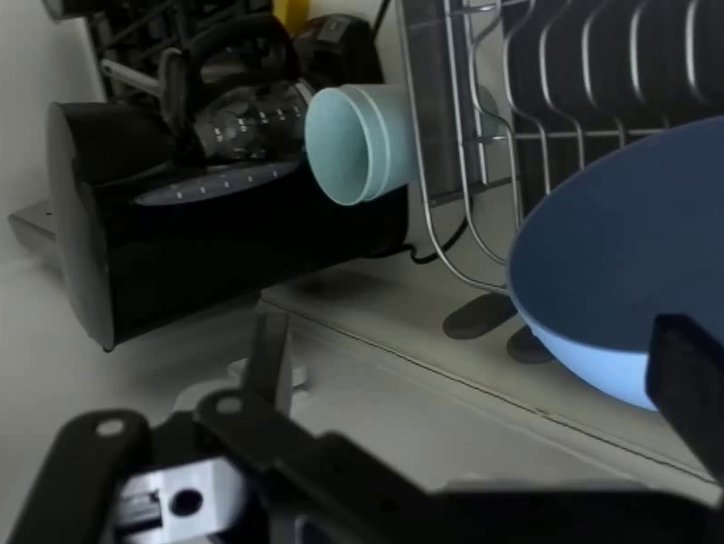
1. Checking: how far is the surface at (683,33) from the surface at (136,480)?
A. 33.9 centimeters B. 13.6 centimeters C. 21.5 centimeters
A.
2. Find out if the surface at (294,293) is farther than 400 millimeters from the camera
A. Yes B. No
A.
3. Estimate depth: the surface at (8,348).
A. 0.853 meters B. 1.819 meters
A.
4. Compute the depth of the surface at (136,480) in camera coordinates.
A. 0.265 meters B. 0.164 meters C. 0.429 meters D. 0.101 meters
D.
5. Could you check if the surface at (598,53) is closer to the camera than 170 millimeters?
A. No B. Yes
A.
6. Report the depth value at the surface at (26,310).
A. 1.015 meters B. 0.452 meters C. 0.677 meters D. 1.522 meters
A.
